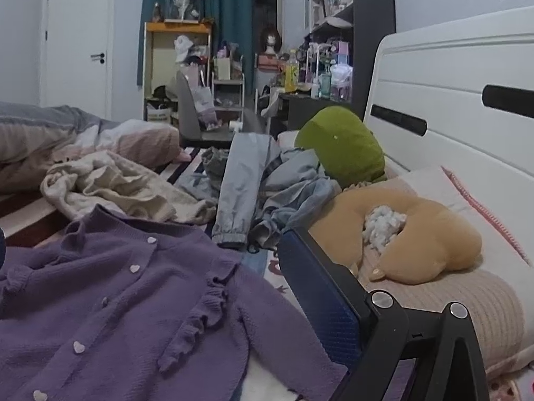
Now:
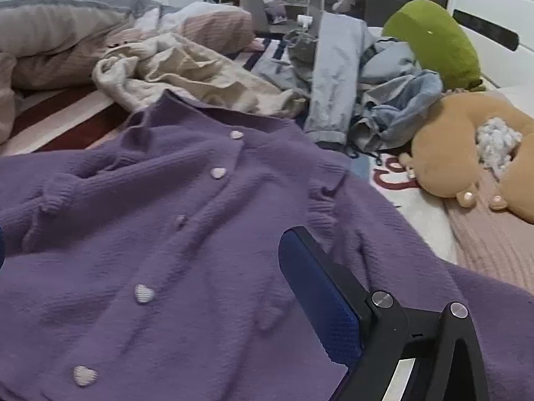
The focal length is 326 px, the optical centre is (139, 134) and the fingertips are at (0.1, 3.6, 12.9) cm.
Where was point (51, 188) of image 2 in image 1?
[12, 275]
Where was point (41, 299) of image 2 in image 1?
[7, 348]
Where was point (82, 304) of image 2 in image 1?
[36, 352]
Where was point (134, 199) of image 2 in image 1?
[71, 286]
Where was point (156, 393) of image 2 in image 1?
out of view
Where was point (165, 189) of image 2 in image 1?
[95, 280]
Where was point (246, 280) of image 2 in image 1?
[151, 340]
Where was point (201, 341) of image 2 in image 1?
[119, 378]
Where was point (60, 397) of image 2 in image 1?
out of view
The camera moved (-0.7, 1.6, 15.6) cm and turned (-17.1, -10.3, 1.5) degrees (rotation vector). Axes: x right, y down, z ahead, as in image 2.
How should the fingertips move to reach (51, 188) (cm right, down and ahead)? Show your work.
In image 1: (12, 275)
Lens distortion: too large to triangulate
Depth ≈ 34.2 cm
Right of the camera ≈ -9.5 cm
Down from the camera ≈ 5.9 cm
Offset = (right, down, depth) − fingertips = (-9.5, 5.9, 34.2) − (0.1, 3.6, 12.9) = (-9.6, 2.3, 21.3) cm
Between the fingers? no
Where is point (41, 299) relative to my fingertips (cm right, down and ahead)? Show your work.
In image 1: (7, 348)
Lens distortion: too large to triangulate
Depth ≈ 25.6 cm
Right of the camera ≈ -8.8 cm
Down from the camera ≈ 14.9 cm
Offset = (right, down, depth) − fingertips = (-8.8, 14.9, 25.6) − (0.1, 3.6, 12.9) = (-8.9, 11.3, 12.7) cm
Between the fingers? no
